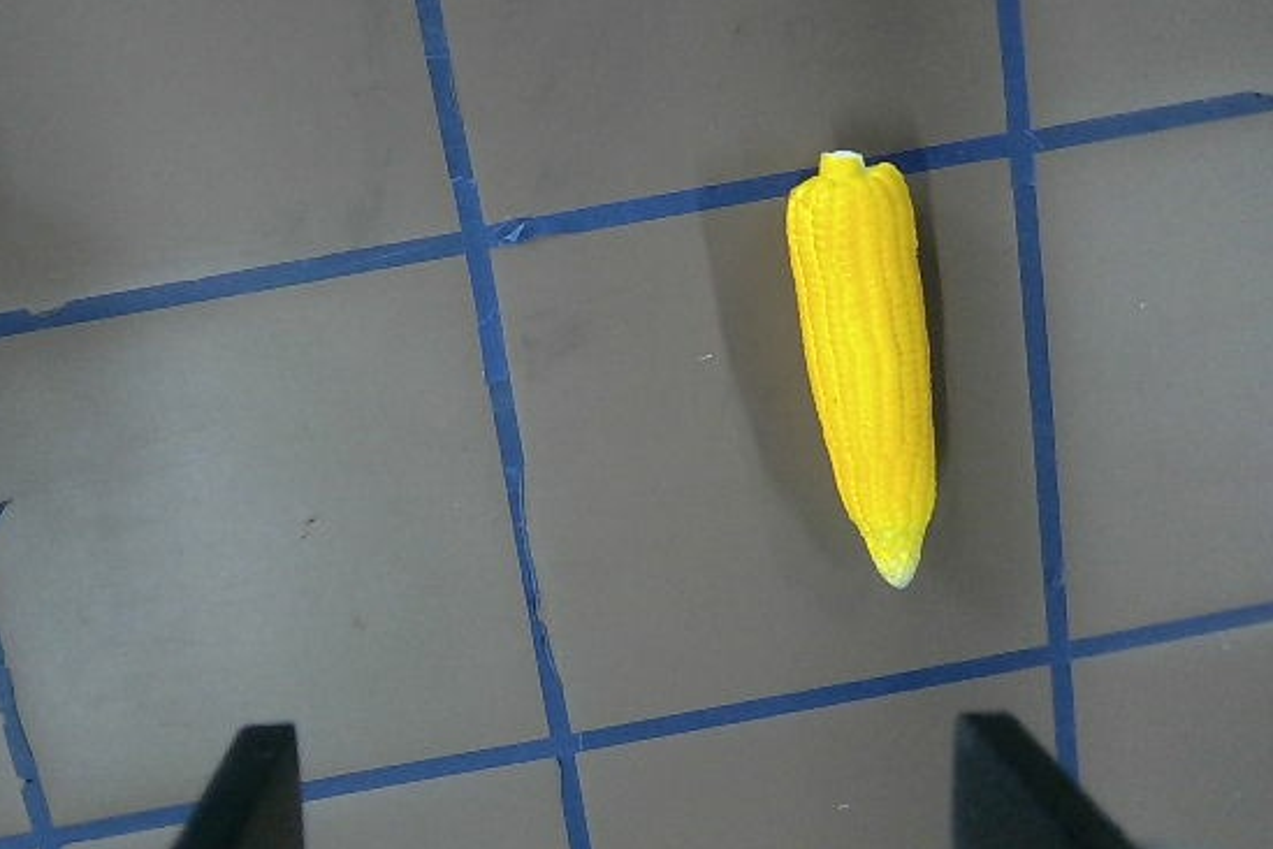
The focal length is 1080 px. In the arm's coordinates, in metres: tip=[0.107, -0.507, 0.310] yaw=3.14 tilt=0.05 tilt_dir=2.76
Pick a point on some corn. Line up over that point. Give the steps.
Corn: at (852, 235)
Going straight down, the gripper lands at: (538, 398)
Error right in the picture ≈ 0.124 m
Error up in the picture ≈ 0.070 m
Picture right, in the arm's axes = (cos(yaw), sin(yaw)) = (cos(3.14), sin(3.14)) = (-1.000, 0.002)
Picture up, in the arm's axes = (-sin(yaw), cos(yaw)) = (-0.002, -1.000)
Move = error right × picture right + error up × picture up = 0.124 × (-1.000, 0.002) + 0.070 × (-0.002, -1.000) = (-0.124, -0.070) m
Goal = tip + move = (0.107, -0.507) + (-0.124, -0.070) = (-0.017, -0.577) m
Length of the move = √((-0.124)² + (-0.070)²) = 0.142 m
Lined up before the move (within 0.02 m)? 0.142 ≥ 0.02, so no
